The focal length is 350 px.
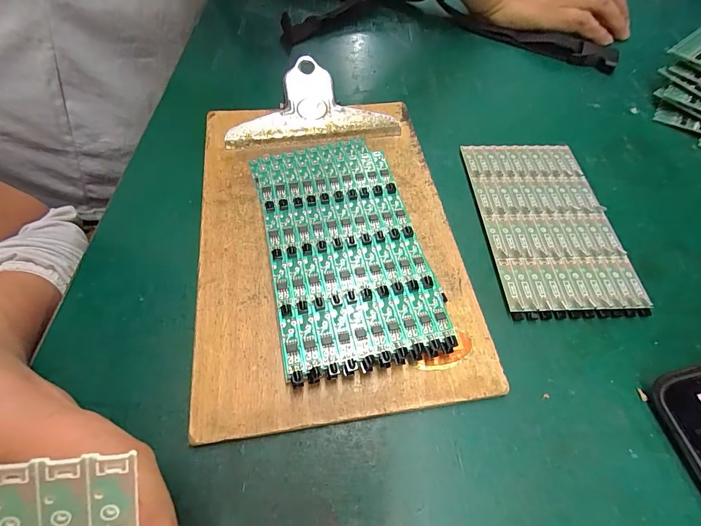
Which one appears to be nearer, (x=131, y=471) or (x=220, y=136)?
(x=131, y=471)

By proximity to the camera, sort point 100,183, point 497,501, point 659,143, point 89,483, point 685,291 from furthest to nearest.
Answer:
point 100,183 > point 659,143 > point 685,291 > point 497,501 > point 89,483

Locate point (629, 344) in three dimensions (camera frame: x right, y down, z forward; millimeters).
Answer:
(148, 43, 186)

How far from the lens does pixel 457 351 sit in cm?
17.3

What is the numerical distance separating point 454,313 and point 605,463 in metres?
0.090

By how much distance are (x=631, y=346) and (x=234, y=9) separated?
42.8 cm

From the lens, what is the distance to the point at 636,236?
22.3 cm

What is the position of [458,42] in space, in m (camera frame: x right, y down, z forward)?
(0.105, -0.216, 0.343)

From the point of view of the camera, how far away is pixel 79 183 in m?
0.398

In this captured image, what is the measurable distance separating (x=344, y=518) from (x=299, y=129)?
0.723ft

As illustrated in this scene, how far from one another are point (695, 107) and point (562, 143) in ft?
0.392

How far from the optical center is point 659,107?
0.962 ft

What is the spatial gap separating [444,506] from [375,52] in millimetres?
341

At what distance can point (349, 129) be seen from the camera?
0.811 ft

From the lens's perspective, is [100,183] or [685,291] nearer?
[685,291]

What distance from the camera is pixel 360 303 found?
17.2 cm

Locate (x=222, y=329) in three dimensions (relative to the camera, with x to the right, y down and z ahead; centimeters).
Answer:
(-6.3, 3.2, 17.3)

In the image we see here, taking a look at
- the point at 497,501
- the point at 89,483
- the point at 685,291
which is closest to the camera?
the point at 89,483

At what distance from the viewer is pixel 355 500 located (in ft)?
0.474

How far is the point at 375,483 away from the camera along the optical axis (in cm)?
14.8

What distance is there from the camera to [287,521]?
0.457 ft

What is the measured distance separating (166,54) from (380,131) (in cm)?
26.2

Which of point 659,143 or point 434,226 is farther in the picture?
point 659,143
